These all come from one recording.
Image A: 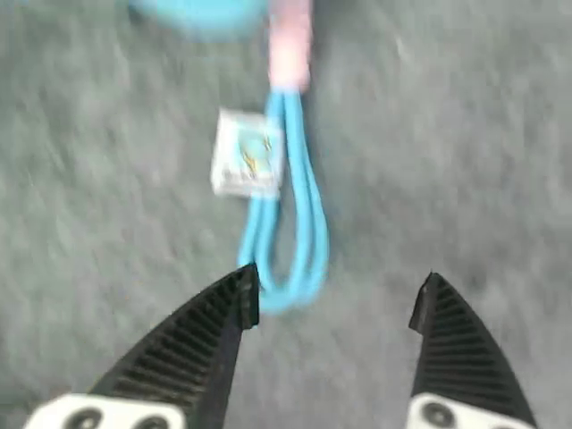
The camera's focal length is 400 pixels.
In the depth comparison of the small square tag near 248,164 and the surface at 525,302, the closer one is the small square tag near 248,164.
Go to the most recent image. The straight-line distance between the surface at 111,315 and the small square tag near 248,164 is 4 inches.
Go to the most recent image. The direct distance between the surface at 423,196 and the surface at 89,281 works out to 6 inches.
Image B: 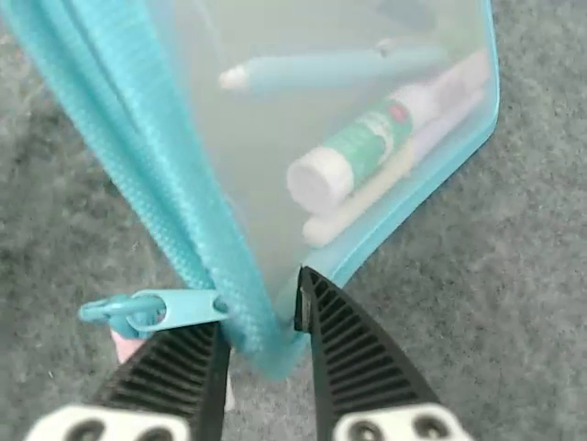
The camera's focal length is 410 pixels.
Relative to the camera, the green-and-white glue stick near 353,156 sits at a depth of 7 inches.
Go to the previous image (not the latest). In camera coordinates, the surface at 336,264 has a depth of 7 inches.
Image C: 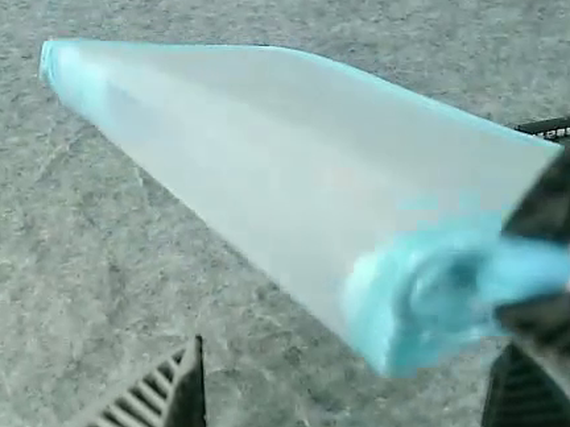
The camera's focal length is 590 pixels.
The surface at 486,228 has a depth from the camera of 4 inches.
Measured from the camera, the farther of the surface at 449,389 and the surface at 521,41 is the surface at 521,41.
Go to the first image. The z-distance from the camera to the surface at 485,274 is 8 inches.
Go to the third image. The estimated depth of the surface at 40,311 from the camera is 9 inches.
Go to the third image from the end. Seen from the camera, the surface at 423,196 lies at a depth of 7 inches.
